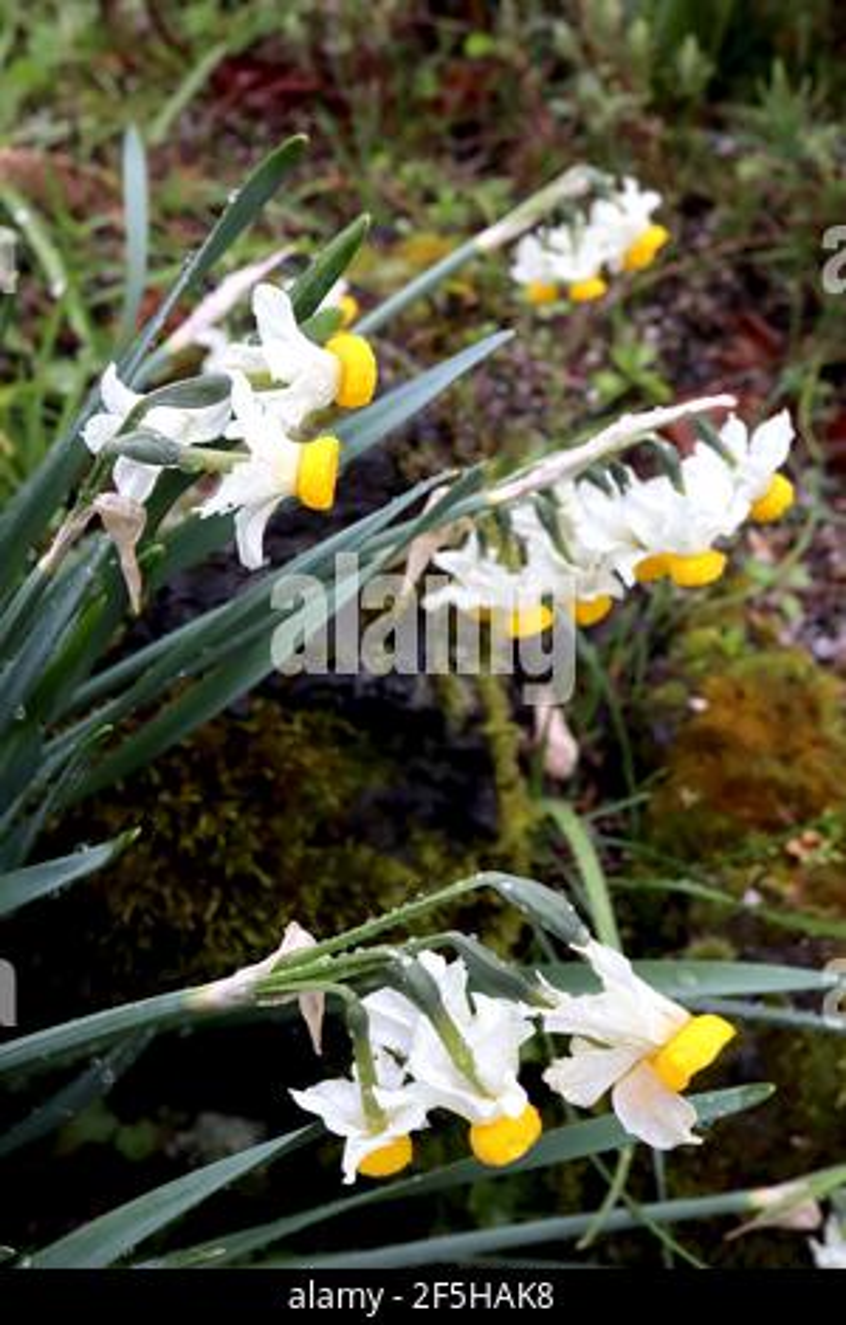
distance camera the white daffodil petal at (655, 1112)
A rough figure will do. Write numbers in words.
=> Sixty-two centimetres.
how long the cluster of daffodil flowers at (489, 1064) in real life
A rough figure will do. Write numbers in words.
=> Ten centimetres.
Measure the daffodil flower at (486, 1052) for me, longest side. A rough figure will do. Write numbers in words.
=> Five centimetres.
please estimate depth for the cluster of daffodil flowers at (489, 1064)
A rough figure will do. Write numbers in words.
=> Sixty-one centimetres.
